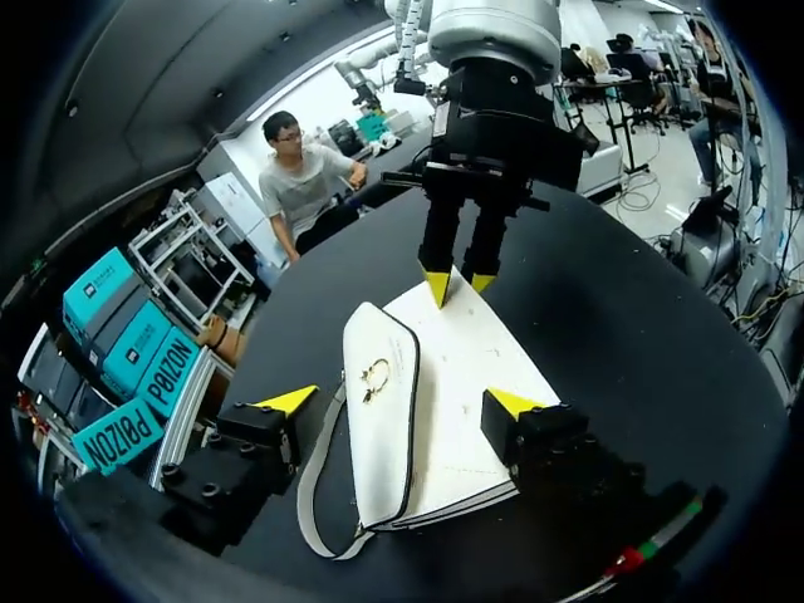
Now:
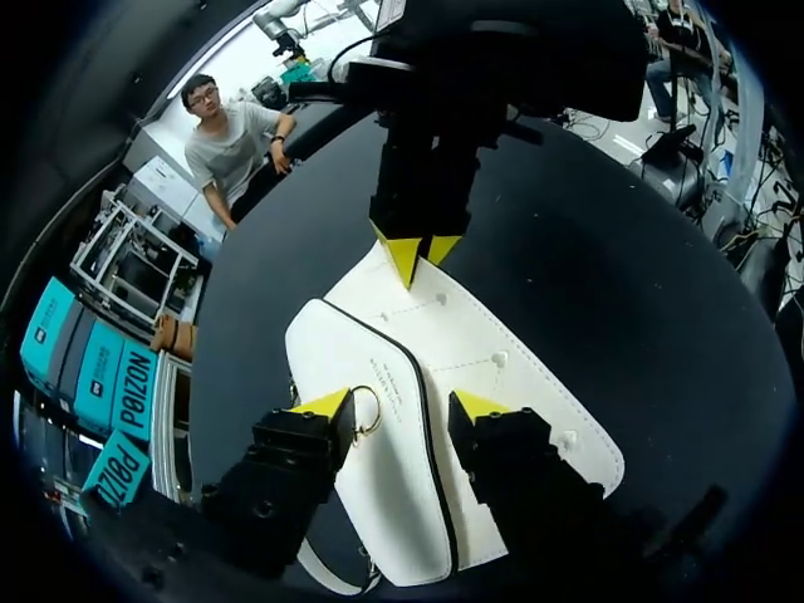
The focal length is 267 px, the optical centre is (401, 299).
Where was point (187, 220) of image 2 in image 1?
[250, 240]
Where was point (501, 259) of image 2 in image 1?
[519, 306]
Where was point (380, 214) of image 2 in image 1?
[424, 256]
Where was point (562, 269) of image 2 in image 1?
[564, 315]
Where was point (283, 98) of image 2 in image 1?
[357, 143]
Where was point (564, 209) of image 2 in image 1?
[576, 269]
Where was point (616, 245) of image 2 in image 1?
[613, 298]
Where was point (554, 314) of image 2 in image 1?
[552, 349]
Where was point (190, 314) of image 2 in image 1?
[236, 325]
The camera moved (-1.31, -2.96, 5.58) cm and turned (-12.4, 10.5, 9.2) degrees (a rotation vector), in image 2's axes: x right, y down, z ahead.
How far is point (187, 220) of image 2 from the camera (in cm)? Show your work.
Same point in image 1: (250, 240)
Lens distortion: too large to triangulate
Depth ≈ 272.2 cm
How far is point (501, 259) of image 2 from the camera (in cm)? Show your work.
Same point in image 1: (519, 306)
Lens distortion: too large to triangulate
Depth ≈ 19.0 cm
